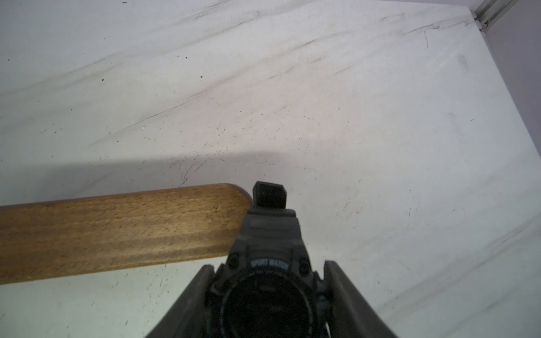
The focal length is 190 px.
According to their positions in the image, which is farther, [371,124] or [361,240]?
[371,124]

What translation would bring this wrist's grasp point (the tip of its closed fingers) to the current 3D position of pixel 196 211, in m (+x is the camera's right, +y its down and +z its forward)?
(-0.050, -0.020, 0.038)

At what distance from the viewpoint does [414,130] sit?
0.860 ft

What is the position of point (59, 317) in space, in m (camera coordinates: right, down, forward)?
(-0.197, 0.135, 0.180)

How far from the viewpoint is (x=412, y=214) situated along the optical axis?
0.734 ft

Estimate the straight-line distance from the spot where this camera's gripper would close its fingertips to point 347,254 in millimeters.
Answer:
147

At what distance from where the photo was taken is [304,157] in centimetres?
24.4

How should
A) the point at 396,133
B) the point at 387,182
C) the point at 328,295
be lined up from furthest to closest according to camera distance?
the point at 396,133 → the point at 387,182 → the point at 328,295

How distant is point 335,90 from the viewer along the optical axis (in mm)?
281

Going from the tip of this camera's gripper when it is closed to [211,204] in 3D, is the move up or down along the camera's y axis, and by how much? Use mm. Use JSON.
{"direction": "up", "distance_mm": 24}

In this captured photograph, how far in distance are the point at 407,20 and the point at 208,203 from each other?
446mm

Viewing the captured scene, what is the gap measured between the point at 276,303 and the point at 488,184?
1.062 ft

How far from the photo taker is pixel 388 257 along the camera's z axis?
8.15 inches

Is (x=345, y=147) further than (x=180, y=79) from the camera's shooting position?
No

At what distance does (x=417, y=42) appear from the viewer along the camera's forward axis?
12.64 inches

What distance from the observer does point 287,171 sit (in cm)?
23.6

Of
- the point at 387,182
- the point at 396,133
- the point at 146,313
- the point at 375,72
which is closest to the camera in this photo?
the point at 146,313

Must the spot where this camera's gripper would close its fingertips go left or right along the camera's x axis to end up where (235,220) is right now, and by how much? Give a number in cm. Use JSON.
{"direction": "left", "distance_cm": 2.3}

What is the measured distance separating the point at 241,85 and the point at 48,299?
0.305 metres

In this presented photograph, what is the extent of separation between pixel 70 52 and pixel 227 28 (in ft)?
0.797

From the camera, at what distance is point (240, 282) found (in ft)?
0.241

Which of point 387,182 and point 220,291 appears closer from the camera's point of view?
point 220,291

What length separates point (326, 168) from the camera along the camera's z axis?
24.0cm

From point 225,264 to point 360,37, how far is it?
0.382m

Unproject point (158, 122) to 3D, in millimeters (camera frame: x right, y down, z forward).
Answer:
(-146, -54, 254)

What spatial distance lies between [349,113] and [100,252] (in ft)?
0.970

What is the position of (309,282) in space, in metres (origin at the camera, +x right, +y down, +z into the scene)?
(0.016, 0.042, 0.073)
